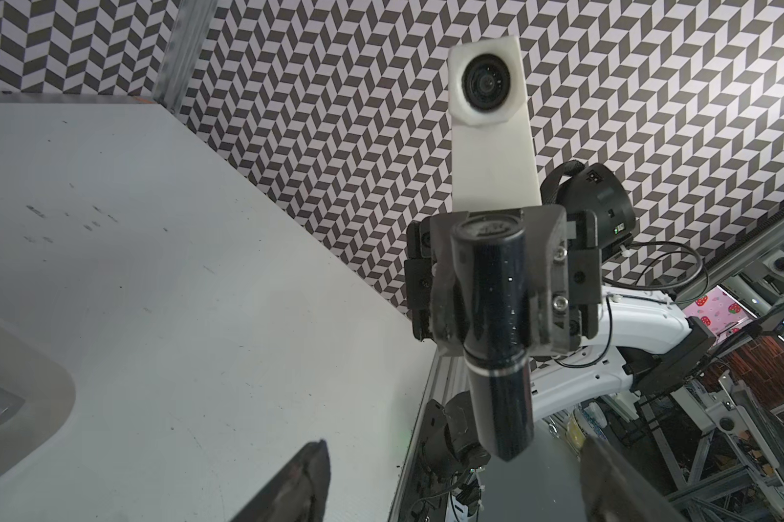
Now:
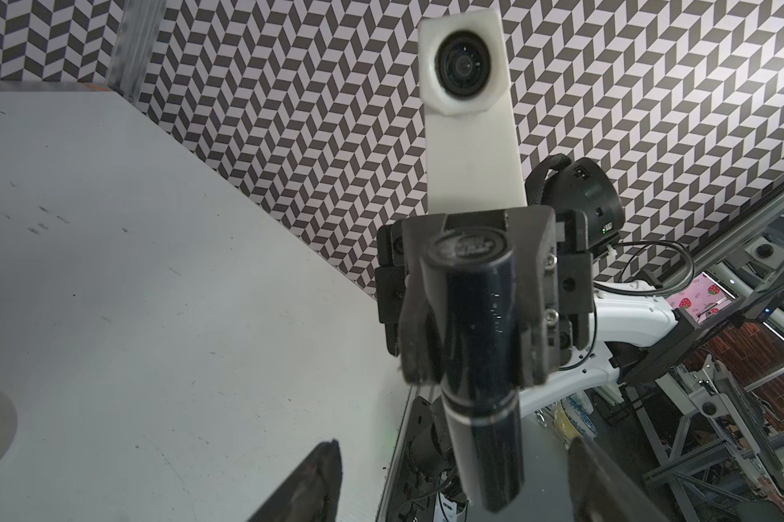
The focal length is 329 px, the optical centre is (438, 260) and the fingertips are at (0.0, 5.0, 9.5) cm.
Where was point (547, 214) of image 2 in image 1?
[559, 211]
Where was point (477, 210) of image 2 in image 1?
[496, 209]
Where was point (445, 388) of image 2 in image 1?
[468, 345]
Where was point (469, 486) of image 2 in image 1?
[488, 432]
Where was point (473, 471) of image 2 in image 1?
[491, 416]
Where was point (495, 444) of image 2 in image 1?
[507, 393]
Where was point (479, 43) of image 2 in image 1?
[501, 64]
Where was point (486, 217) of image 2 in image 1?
[504, 211]
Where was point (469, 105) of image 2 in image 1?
[491, 116]
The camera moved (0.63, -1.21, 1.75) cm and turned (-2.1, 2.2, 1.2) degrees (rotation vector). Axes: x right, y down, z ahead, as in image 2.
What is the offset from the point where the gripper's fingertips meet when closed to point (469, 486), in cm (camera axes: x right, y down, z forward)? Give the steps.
Match in image 1: (488, 432)
Lens distortion: small
Corrected for the turn = (488, 432) rotated by (2.1, -2.2, -1.2) degrees = (478, 415)
Parallax in y = 415 - 486 = -71 px
Pixels from centre = 415 - 260 = 155 px
Depth = (focal length · move down - pixels from centre · move ahead) / parallax = (329 · (-1.21) - 155 · 1.75) / (-71) = (-398.09 - 271.25) / (-71) = -669.34 / (-71) = 9.4 cm
Right of the camera ≈ 0.9 cm
Down from the camera ≈ 6.0 cm
From the fingertips = (right, down, depth) - fingertips = (0.9, 6.0, 9.4) - (0.0, 5.0, 9.5) = (0.9, 1.0, -0.1) cm
If I closed now, would that point be between the fingertips? yes
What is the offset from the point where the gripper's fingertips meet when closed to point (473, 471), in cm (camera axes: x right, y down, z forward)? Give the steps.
Match in image 1: (491, 416)
Lens distortion: small
Corrected for the turn = (491, 416) rotated by (2.1, -2.2, -1.2) degrees = (480, 400)
Parallax in y = 400 - 471 = -71 px
Pixels from centre = 400 - 260 = 140 px
Depth = (focal length · move down - pixels from centre · move ahead) / parallax = (329 · (-1.21) - 140 · 1.75) / (-71) = (-398.09 - 245) / (-71) = -643.09 / (-71) = 9.1 cm
Right of the camera ≈ 0.9 cm
Down from the camera ≈ 5.4 cm
From the fingertips = (right, down, depth) - fingertips = (0.9, 5.4, 9.1) - (0.0, 5.0, 9.5) = (0.9, 0.4, -0.4) cm
If I closed now, would that point be between the fingertips? yes
